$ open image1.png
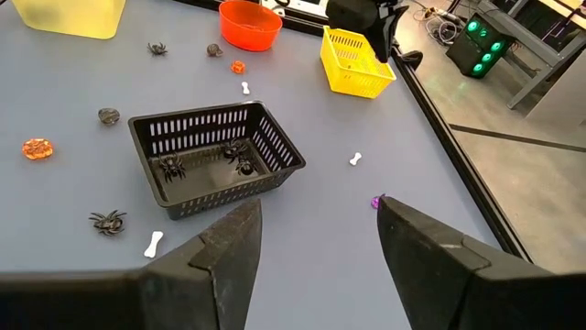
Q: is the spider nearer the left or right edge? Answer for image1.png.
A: left
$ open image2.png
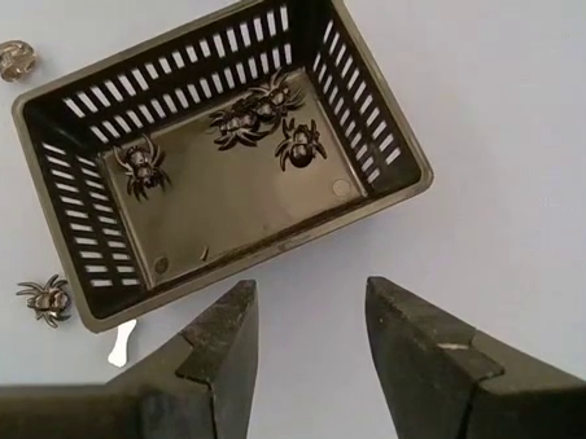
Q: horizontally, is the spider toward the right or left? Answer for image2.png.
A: left
